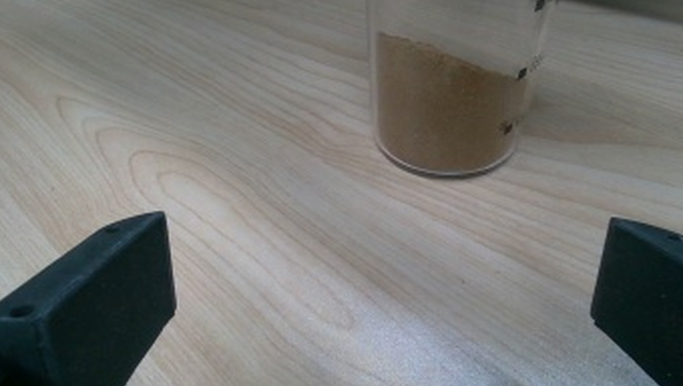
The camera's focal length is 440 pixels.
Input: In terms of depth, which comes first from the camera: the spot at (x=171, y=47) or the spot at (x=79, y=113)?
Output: the spot at (x=79, y=113)
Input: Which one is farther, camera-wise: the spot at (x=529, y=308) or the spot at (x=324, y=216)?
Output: the spot at (x=324, y=216)
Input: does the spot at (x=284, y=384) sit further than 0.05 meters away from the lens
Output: yep
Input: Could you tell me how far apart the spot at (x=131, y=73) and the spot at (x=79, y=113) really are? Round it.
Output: 0.03 meters
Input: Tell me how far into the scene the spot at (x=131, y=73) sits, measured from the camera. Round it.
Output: 0.19 meters
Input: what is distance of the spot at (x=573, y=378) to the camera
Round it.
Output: 0.09 meters
